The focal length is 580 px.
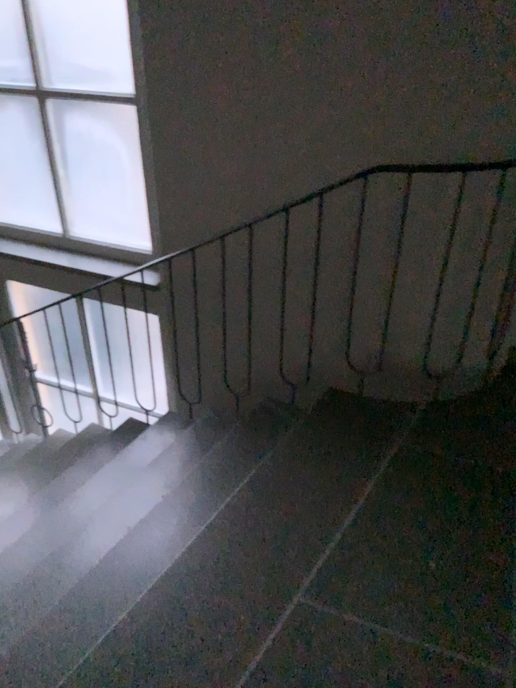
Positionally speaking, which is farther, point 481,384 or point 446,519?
point 481,384

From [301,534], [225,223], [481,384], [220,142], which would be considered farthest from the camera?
[225,223]

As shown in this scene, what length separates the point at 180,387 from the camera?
3.18m

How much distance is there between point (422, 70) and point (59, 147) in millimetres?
2053

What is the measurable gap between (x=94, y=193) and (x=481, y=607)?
9.20 ft

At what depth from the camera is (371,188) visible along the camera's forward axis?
92.0 inches

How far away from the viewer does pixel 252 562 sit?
5.40 feet

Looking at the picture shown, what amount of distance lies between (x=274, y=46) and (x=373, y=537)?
1.86 meters

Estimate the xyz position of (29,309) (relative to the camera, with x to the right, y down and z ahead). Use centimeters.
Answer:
(-151, -18, 383)

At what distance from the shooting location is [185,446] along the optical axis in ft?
8.15

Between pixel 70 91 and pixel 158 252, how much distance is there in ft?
3.13

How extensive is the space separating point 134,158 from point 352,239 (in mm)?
1342

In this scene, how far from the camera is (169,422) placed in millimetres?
2977

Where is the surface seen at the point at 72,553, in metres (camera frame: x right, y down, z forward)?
(-0.66, 0.77, 2.05)

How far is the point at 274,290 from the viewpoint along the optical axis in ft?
9.25

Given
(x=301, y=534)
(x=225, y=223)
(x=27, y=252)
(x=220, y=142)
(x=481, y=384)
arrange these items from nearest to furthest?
1. (x=301, y=534)
2. (x=481, y=384)
3. (x=220, y=142)
4. (x=225, y=223)
5. (x=27, y=252)

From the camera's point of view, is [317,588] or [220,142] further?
[220,142]

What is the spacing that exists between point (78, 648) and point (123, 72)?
2.50m

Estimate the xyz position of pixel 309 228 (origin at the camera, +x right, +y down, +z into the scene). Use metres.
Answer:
(0.24, -0.49, 2.60)

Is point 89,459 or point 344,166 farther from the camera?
point 89,459

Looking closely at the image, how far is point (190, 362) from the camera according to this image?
315 cm

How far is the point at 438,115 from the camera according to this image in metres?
2.16

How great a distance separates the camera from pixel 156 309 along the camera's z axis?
330 cm
